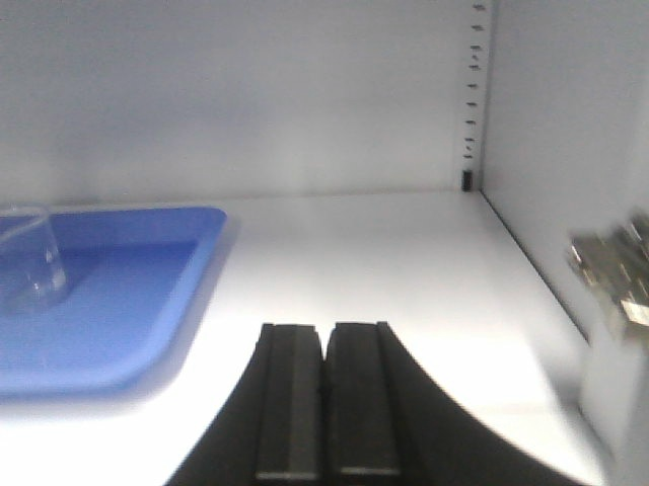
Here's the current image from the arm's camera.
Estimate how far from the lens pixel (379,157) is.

About 0.586 m.

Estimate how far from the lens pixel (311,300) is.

About 0.387 m.

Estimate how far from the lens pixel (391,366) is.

About 0.093 m.

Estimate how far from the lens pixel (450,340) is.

About 0.334 m.

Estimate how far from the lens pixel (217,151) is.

About 0.589 m.

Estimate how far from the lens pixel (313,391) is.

About 0.087 m.

